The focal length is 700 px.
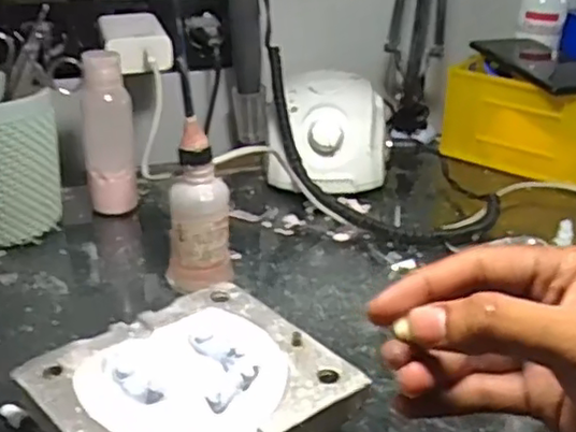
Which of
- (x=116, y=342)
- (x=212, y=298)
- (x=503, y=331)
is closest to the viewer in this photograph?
(x=503, y=331)

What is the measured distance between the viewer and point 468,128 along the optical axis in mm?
668

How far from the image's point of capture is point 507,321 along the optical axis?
9.67 inches

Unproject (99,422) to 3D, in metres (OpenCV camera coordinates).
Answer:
(-0.081, 0.089, 0.303)

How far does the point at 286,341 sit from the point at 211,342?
0.128ft

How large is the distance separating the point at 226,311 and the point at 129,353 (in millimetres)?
56

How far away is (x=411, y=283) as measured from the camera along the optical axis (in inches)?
11.00

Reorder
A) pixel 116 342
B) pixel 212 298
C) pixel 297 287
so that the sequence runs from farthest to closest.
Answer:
pixel 297 287 → pixel 212 298 → pixel 116 342

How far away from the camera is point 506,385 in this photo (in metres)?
0.29

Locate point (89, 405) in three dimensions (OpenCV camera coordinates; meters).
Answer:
(-0.088, 0.084, 0.313)

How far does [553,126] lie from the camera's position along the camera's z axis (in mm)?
619

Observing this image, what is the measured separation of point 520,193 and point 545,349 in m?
0.42

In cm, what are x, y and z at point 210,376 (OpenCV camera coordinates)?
(-3.7, 7.6, 33.4)

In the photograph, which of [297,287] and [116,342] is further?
[297,287]

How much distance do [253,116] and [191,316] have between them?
0.30m

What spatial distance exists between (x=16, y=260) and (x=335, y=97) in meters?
0.29

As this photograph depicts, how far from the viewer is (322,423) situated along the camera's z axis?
0.32m

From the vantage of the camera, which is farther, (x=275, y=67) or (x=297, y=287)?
(x=275, y=67)

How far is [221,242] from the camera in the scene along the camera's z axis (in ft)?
1.49

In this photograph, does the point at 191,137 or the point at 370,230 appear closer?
the point at 191,137

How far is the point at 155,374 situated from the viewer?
33.5cm

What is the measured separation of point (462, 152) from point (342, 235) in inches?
8.11

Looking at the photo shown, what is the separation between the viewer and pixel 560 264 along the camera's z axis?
0.899ft
